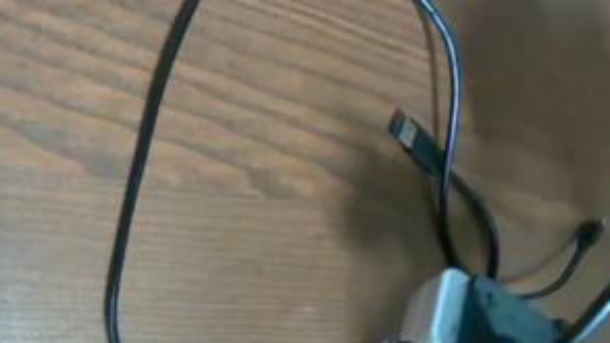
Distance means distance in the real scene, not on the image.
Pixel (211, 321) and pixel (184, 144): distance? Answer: 8 cm.
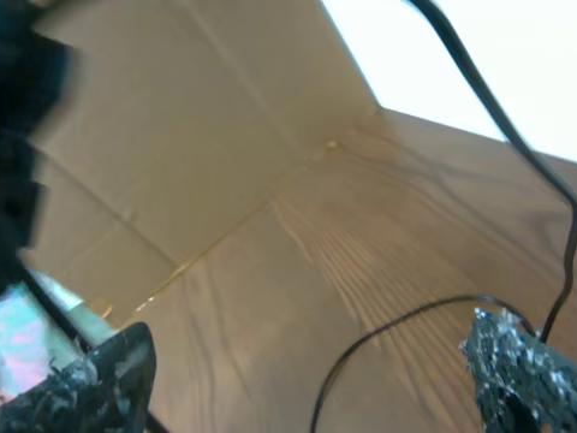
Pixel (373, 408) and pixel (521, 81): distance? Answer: 43 cm.
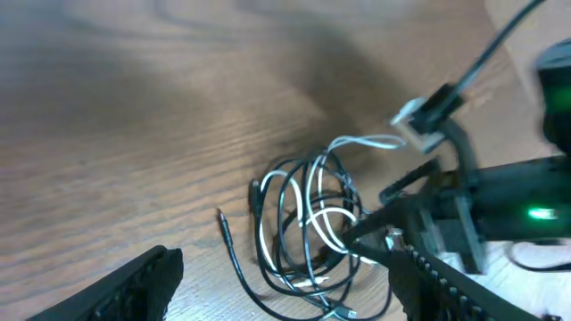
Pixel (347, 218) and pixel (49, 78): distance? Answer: 32 cm.
